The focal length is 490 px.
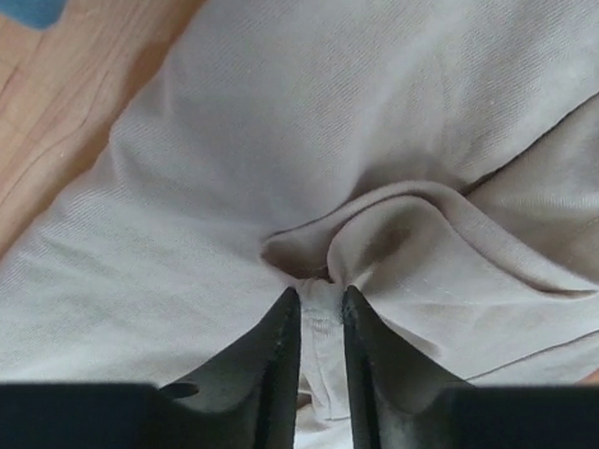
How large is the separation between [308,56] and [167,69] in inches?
1.24

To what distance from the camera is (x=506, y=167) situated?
0.136 meters

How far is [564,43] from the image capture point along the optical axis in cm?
10.9

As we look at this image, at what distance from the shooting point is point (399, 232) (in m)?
0.145

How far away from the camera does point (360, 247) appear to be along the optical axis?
0.148m

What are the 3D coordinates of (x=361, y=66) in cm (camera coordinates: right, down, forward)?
(1.4, -3.6, 11.4)

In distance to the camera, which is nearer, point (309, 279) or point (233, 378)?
point (233, 378)

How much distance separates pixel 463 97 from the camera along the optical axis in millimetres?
122

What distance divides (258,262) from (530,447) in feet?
0.413

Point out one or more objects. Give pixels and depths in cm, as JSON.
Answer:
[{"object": "beige cloth", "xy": [344, 98], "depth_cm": 11.8}]

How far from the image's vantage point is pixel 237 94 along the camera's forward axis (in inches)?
4.54

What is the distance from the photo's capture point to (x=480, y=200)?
0.141m

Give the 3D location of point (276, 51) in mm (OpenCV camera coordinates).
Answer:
(-5, -38, 110)

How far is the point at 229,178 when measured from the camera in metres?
0.129

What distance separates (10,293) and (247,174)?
0.086 metres

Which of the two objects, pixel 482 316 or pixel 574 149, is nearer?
pixel 574 149

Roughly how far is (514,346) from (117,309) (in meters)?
0.150
